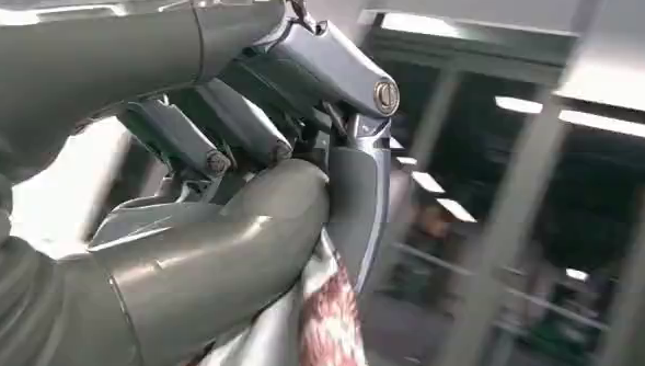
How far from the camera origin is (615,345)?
0.541ft

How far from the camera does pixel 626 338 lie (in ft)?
0.537

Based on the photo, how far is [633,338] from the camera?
16.2 cm

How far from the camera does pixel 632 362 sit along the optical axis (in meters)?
0.161

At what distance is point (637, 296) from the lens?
0.543 feet
